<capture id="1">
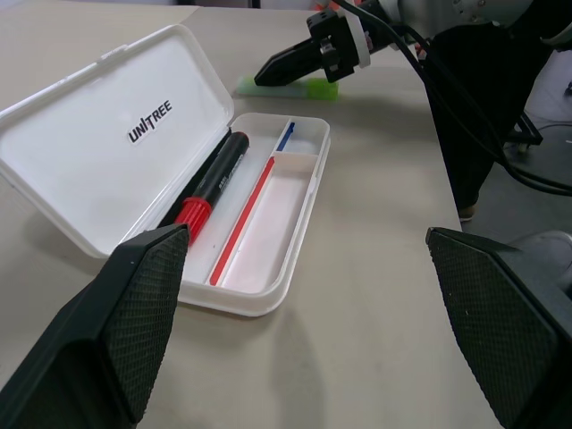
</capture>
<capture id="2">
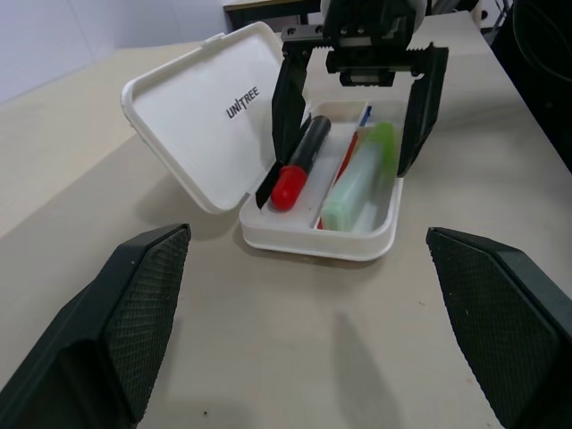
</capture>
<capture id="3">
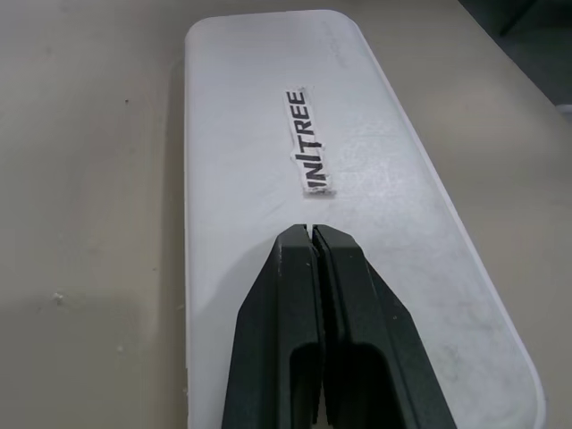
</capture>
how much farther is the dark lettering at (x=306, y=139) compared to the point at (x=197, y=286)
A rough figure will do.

21 mm

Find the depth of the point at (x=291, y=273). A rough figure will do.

69 mm

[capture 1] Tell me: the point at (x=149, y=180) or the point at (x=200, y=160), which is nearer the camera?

the point at (x=149, y=180)

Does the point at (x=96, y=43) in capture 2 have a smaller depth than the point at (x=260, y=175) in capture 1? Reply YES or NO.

NO

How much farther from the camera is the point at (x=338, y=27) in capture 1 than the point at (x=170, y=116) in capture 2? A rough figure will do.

122 mm

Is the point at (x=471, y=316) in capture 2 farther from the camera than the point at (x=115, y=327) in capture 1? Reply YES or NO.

YES

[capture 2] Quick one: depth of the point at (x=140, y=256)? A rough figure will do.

73 mm

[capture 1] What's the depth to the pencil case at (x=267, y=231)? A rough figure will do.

228 mm

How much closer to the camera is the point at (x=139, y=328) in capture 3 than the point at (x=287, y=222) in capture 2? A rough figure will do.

114 mm

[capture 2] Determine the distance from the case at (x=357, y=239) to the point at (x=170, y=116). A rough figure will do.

118 mm

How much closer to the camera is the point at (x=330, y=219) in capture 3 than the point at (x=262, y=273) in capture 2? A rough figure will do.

84 mm

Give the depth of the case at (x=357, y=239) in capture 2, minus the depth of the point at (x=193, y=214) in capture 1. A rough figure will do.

-49 mm

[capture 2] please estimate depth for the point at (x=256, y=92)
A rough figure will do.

258 mm

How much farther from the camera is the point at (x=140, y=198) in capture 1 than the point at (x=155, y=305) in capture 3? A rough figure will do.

108 mm

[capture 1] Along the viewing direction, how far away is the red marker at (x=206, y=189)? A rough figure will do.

235 mm

